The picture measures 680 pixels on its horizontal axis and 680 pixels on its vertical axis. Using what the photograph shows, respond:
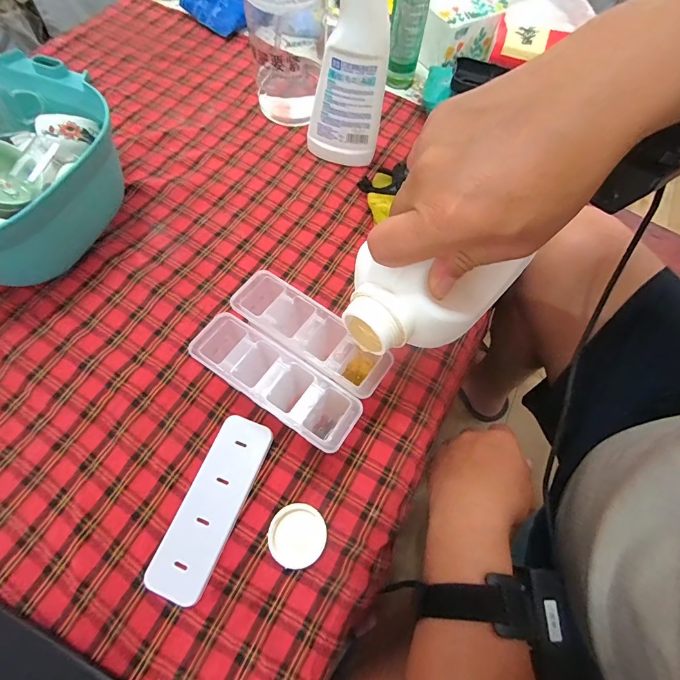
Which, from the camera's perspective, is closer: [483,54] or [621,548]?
[621,548]

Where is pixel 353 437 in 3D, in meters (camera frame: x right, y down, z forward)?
(0.013, 0.093, 0.348)

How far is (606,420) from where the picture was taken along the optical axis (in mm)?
480

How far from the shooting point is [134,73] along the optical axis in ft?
1.85

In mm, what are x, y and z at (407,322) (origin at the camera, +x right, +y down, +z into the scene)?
(43, -11, 234)

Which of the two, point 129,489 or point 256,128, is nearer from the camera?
point 129,489

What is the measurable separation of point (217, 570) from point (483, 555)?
8.26 inches

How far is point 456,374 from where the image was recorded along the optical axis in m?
0.39

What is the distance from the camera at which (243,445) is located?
0.33 metres

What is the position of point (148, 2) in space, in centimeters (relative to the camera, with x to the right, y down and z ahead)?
(-33.6, -59.3, 63.9)

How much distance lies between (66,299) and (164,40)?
1.640 ft

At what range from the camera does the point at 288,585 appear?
0.964 feet

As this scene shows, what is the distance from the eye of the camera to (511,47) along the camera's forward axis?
0.52 metres

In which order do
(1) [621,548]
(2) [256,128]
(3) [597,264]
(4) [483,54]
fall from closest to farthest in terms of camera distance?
(1) [621,548] < (3) [597,264] < (2) [256,128] < (4) [483,54]

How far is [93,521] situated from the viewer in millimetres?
311

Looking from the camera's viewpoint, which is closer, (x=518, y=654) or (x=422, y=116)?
(x=518, y=654)

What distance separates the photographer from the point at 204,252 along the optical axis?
43.0cm

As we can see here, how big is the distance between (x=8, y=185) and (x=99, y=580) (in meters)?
0.38

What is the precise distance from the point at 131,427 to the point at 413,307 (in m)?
0.28

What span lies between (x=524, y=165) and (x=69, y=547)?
42.2 cm

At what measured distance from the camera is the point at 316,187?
47.8 cm

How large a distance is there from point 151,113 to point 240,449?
502 millimetres

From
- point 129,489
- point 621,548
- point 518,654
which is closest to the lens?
point 518,654
